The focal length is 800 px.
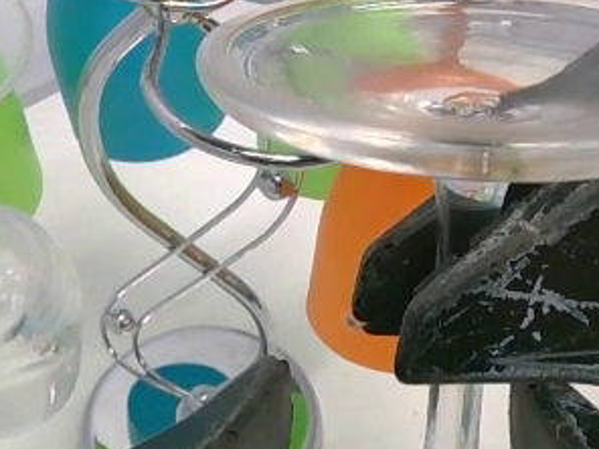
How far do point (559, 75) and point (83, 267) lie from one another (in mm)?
538

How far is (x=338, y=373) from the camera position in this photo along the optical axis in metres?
0.547

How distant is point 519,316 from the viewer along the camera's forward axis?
0.358 feet

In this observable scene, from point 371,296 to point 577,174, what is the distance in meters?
0.050

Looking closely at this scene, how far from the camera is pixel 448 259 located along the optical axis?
4.27 inches

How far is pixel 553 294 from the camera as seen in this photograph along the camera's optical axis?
0.109m

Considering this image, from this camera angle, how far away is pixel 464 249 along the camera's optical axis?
109 mm

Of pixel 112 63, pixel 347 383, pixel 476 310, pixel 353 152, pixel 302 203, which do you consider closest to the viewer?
pixel 353 152

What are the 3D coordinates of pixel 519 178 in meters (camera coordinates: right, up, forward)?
(0.021, 0.004, 0.073)

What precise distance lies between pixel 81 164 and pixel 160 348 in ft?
0.682

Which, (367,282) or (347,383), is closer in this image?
(367,282)

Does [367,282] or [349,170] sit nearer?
[367,282]

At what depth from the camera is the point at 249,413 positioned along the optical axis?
0.111m

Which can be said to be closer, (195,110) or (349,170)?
(349,170)

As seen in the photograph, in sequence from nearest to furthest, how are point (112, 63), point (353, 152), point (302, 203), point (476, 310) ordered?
point (353, 152)
point (476, 310)
point (112, 63)
point (302, 203)

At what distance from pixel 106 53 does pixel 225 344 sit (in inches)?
10.80

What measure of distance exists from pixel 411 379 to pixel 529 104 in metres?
0.044

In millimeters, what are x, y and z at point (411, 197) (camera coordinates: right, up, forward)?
(42, 10, 294)

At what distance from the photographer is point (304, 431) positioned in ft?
1.626

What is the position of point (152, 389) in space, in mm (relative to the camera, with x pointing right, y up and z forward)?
(-91, -104, 507)

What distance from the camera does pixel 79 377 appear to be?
0.531 metres

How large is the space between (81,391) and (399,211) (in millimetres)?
307

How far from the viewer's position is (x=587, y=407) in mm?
109
